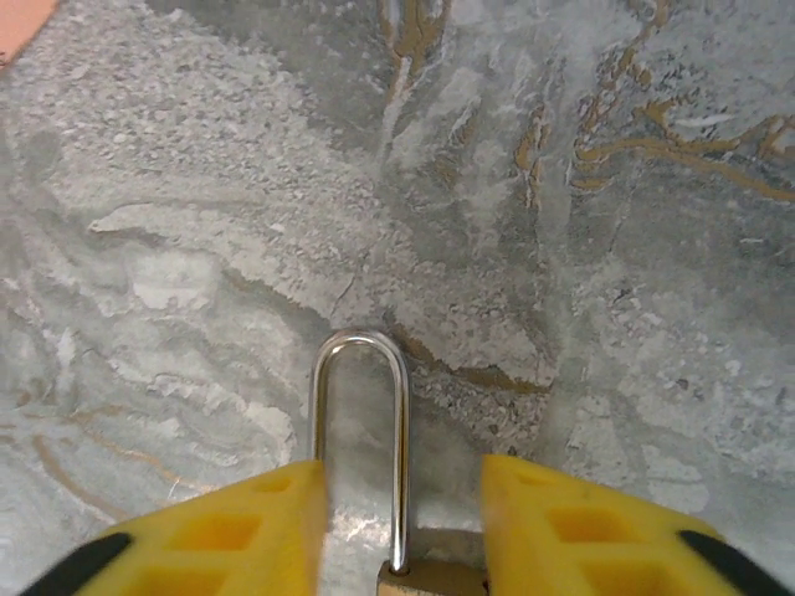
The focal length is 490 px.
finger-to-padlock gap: 1.3 inches
